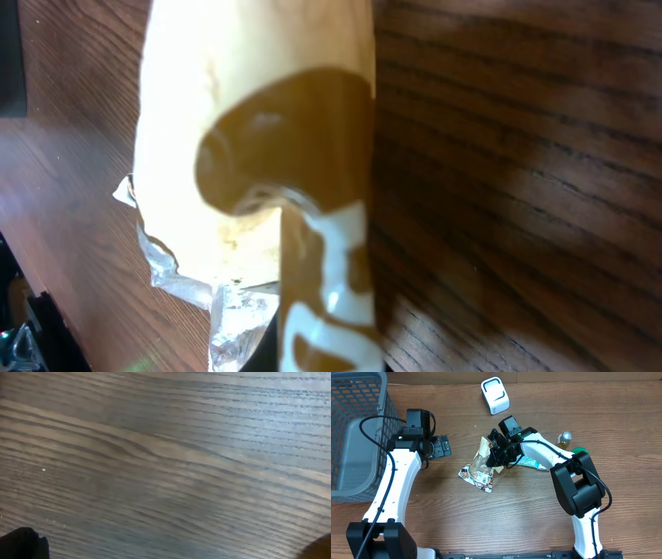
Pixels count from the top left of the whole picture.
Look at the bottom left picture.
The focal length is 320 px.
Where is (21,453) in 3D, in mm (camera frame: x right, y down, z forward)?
(-105, -10, 247)

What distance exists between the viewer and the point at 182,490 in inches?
9.31

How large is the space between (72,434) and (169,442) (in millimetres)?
70

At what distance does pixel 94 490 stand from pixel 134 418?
0.061 meters

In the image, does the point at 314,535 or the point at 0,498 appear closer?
the point at 314,535

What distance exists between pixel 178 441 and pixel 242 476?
52mm

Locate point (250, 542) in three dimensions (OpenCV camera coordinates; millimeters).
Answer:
(62, 56, 235)

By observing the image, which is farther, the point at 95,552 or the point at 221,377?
the point at 95,552

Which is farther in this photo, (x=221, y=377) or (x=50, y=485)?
(x=50, y=485)

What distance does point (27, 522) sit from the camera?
254mm

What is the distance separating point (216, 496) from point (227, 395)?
7.3cm

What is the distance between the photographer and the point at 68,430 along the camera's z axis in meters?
0.241

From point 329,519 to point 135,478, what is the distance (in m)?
0.143

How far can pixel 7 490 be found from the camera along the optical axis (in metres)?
0.252

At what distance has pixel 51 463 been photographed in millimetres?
246

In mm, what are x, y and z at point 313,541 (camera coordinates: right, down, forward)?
(107, 55, 230)

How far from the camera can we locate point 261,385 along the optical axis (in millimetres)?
220

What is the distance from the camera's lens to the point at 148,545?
0.803 ft

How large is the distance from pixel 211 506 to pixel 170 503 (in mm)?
30

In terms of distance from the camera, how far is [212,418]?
0.227 metres

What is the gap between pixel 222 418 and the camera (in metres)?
0.226
